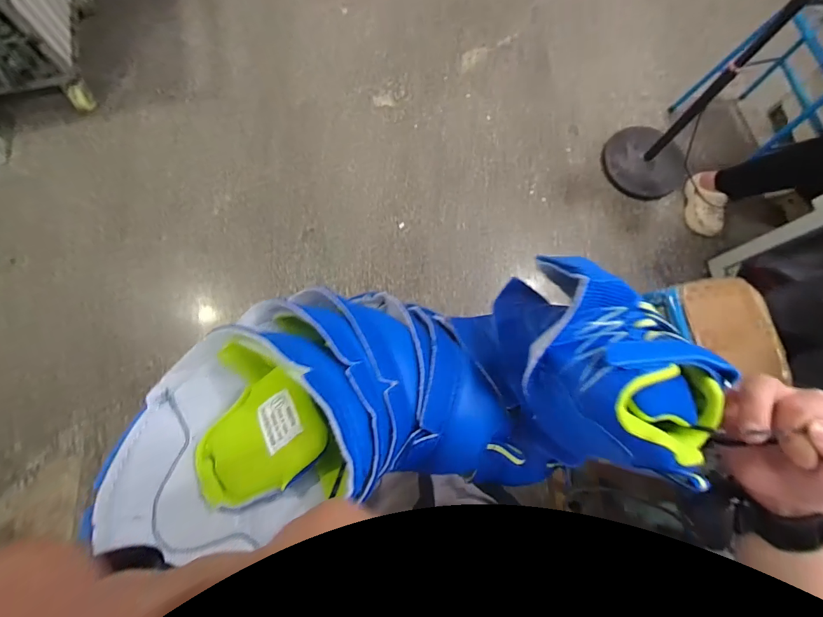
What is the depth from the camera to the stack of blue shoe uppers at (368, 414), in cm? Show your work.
Edge pixels: (105, 459), (737, 369)
Real size parallel to the image plane: about 42.2 cm
Size in pixels = sqrt((737 - 105)^2 + (459 - 369)^2) = 638 px
Focal length: about 390 px
Distance from the camera = focal length * real size / size in pixels = 390 * 42.2 / 638 = 25.8 cm
